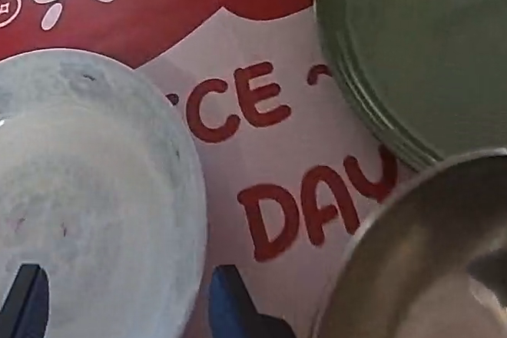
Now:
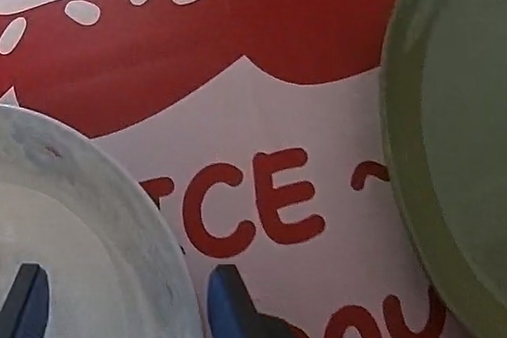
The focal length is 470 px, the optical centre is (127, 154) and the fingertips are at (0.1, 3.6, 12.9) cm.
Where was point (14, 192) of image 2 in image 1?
[61, 116]
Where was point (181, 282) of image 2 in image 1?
[189, 158]
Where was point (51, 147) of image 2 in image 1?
[89, 75]
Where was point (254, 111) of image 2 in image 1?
[233, 42]
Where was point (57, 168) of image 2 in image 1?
[94, 92]
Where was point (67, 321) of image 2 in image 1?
[107, 201]
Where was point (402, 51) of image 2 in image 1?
out of view
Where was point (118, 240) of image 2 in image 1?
[140, 132]
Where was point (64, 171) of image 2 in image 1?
[100, 93]
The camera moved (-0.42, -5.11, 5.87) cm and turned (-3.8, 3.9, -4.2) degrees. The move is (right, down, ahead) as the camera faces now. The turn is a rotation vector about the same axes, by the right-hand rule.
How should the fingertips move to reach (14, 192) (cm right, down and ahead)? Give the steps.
In image 1: (61, 116)
Lens distortion: small
With the camera's turn undone = (61, 116) rotated by (3.8, -3.9, 4.2) degrees = (32, 78)
Disparity in y = 78 − 192 = -114 px
Pixels from centre = 78 − 154 = -76 px
Depth = (focal length × move down − pixels from centre × move ahead) / disparity = (470 × (-5.11) − (-76) × 5.87) / (-114) = (-2401.7 − (-446.12)) / (-114) = -1955.58 / (-114) = 17.2 cm
Right of the camera = (x − centre x) × depth / focal length = (14 − 127) × 17.2 / 470 = -4.1 cm
Down from the camera = (y − centre y) × depth / focal length = (192 − 154) × 17.2 / 470 = 1.4 cm
Offset = (right, down, depth) − fingertips = (-4.1, 1.4, 17.2) − (0.1, 3.6, 12.9) = (-4.2, -2.2, 4.3) cm
If I closed now, would that point be between the fingertips? no
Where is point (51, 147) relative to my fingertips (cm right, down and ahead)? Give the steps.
In image 1: (89, 75)
Lens distortion: small
With the camera's turn undone = (89, 75) rotated by (3.8, -3.9, 4.2) degrees = (63, 38)
Disparity in y = 38 − 147 = -109 px
Pixels from centre = 38 − 154 = -116 px
Depth = (focal length × move down − pixels from centre × move ahead) / disparity = (470 × (-5.11) − (-116) × 5.87) / (-109) = (-2401.7 − (-680.92)) / (-109) = -1720.78 / (-109) = 15.8 cm
Right of the camera = (x − centre x) × depth / focal length = (51 − 127) × 15.8 / 470 = -2.6 cm
Down from the camera = (y − centre y) × depth / focal length = (147 − 154) × 15.8 / 470 = -0.2 cm
Offset = (right, down, depth) − fingertips = (-2.6, -0.2, 15.8) − (0.1, 3.6, 12.9) = (-2.7, -3.8, 2.9) cm
If I closed now, would that point be between the fingertips? no
